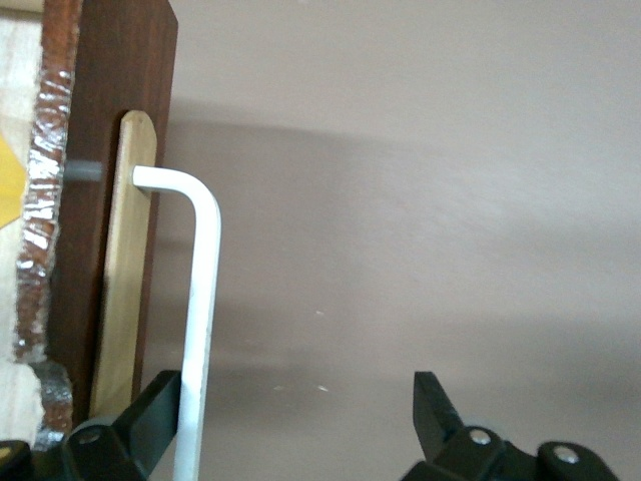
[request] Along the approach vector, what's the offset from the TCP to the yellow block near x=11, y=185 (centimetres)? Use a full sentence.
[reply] For the fingertips to be even with the yellow block near x=11, y=185, the arm must advance 2.3 centimetres.
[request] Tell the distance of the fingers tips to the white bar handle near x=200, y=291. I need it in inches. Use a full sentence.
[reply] The separation between the fingertips and the white bar handle near x=200, y=291 measures 2.5 inches.
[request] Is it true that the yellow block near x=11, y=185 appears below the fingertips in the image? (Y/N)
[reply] N.
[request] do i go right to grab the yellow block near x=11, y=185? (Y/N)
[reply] N
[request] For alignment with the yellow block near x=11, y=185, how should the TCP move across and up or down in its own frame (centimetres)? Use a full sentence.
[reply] Aligning the claw with the yellow block near x=11, y=185 in the tool frame takes 13.6 centimetres left and 8.8 centimetres up.
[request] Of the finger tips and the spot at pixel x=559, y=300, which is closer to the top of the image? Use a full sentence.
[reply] The spot at pixel x=559, y=300 is nearer the top of the image than the finger tips.
